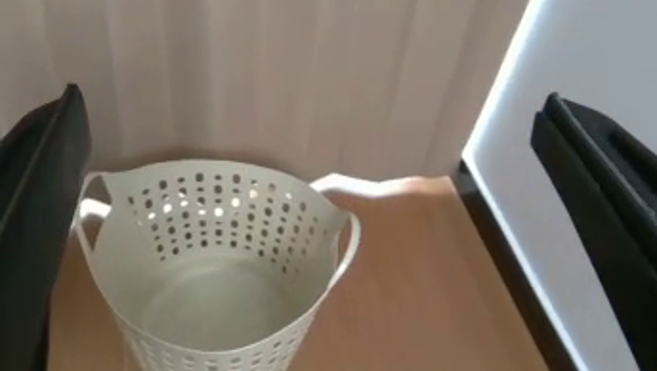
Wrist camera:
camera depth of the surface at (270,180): 113 cm
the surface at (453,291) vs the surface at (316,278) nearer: the surface at (316,278)
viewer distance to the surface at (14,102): 105 cm
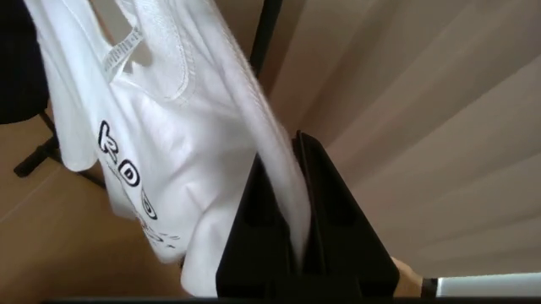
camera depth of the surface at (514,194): 69 cm
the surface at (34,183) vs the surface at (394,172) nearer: the surface at (394,172)
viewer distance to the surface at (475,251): 91 cm
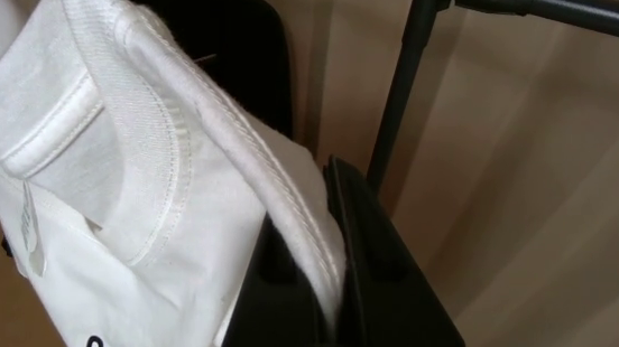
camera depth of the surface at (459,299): 85 cm
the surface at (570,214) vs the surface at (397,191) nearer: the surface at (570,214)
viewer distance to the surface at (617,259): 61 cm
